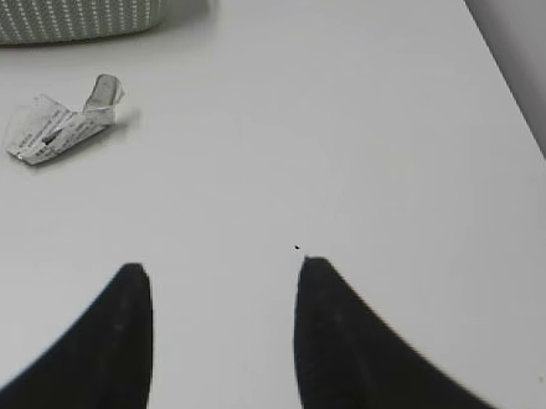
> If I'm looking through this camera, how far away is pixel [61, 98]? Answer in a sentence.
It's roughly 46.0 cm from the lens.
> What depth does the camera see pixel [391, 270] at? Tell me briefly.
Maybe 38.9 cm.
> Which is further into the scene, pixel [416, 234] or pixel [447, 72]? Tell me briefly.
Pixel [447, 72], I'd say.
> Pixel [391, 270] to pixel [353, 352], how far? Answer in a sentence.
I get 30.9 cm.
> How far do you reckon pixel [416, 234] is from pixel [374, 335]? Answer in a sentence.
The distance is about 32.3 cm.
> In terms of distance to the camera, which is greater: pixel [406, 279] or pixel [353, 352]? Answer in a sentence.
Pixel [406, 279] sits farther back.
